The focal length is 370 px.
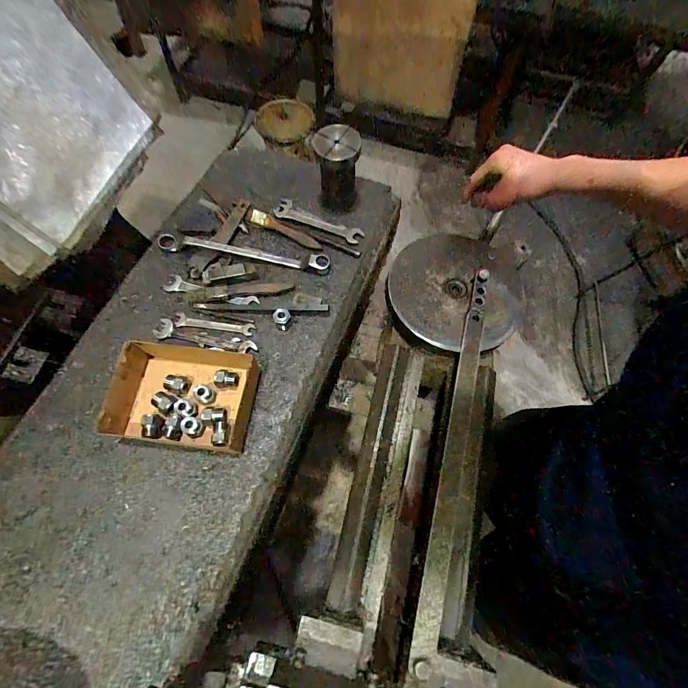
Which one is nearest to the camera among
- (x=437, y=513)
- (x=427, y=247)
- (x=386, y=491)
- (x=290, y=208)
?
(x=437, y=513)

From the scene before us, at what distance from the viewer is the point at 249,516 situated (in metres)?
0.43

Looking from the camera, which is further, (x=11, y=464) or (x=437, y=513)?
(x=11, y=464)

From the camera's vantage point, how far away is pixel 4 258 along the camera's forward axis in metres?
0.40

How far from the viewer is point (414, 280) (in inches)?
20.26

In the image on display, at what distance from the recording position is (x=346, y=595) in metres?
0.38

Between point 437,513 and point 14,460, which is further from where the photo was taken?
point 14,460

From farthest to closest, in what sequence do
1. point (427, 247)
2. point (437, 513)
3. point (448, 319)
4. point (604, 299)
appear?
point (604, 299)
point (427, 247)
point (448, 319)
point (437, 513)

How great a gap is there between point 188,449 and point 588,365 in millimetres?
1503

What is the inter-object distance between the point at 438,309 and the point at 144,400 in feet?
1.32

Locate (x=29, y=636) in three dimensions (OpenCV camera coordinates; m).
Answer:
(-0.327, 0.304, 0.384)

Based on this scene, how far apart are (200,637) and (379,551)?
206 millimetres

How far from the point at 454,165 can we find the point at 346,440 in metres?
1.50

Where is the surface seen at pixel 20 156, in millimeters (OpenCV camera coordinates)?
(-338, -196, 386)

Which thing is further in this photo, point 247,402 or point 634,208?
point 634,208

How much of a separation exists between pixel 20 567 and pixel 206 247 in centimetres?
44.4

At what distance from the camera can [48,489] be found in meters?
0.43

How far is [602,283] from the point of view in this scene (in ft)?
4.84

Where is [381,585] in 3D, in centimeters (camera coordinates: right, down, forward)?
(4.1, 26.2, 40.0)

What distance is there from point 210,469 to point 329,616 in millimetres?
205

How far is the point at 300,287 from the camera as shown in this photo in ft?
1.77

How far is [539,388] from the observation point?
4.663 feet

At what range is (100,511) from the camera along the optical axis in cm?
42.7
